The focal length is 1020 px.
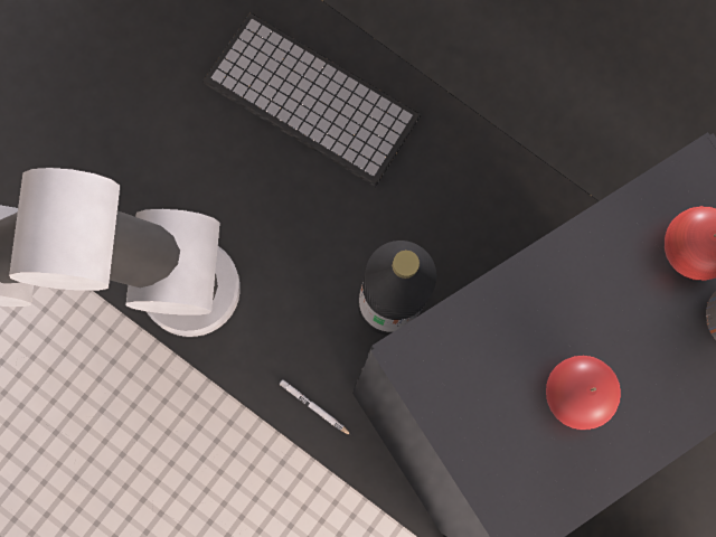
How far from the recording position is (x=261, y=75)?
1.512m

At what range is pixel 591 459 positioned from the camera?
0.902 meters

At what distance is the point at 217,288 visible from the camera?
1.431 meters

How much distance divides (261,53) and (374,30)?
441 mm

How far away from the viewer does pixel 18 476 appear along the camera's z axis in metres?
2.215

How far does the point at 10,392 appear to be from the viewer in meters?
2.248

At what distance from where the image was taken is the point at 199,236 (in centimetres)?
124.8

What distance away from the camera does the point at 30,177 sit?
1102 mm

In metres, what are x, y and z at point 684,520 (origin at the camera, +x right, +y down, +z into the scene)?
(0.463, 0.358, 1.426)

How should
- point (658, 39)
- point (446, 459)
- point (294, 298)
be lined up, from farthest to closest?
point (294, 298) > point (658, 39) > point (446, 459)

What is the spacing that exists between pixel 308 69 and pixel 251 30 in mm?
105

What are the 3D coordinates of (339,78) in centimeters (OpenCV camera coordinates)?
(-2.7, -28.3, 151.5)

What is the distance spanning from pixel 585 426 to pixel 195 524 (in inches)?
59.37

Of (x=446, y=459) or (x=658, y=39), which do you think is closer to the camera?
(x=446, y=459)

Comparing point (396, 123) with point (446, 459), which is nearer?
point (446, 459)

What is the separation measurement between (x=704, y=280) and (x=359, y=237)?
0.640 metres

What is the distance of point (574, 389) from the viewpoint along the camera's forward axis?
0.856 meters
